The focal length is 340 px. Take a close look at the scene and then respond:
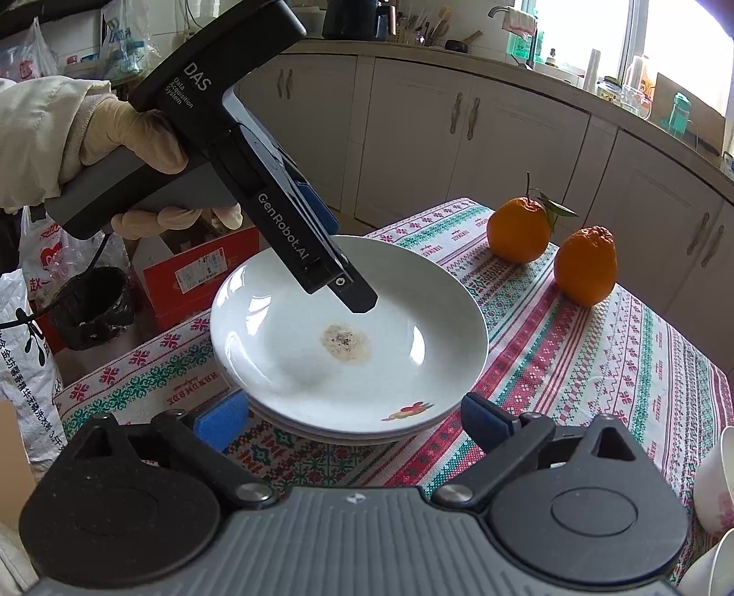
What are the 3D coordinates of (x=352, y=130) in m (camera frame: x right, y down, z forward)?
(-0.013, -0.708, 1.185)

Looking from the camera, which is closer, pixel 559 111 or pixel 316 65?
pixel 559 111

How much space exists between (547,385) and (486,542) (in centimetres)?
24.8

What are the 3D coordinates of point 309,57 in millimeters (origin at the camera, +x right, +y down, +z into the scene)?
(-185, -1049, 1097)

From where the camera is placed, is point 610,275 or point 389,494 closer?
point 389,494

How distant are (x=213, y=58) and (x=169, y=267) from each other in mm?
660

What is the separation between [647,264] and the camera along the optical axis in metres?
0.721

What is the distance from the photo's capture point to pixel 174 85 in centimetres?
10.9

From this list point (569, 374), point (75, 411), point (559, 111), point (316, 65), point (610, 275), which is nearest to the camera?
point (75, 411)

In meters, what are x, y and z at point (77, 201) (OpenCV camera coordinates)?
(-0.169, -0.069, 0.148)

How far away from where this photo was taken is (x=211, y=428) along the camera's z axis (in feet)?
0.331

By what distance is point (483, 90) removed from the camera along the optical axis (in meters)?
0.811

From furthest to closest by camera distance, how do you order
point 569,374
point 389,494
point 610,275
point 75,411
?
point 610,275, point 569,374, point 75,411, point 389,494

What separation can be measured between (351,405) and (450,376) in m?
0.061

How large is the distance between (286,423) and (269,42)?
0.174 meters

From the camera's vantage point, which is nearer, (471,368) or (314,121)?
(471,368)

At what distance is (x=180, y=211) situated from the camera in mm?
176

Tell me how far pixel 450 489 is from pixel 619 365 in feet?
1.109

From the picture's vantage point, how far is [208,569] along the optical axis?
0.035 meters

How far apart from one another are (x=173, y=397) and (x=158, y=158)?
15.1 cm

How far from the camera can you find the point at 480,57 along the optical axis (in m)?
0.736

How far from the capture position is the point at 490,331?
0.946 feet

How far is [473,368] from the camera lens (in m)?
0.185
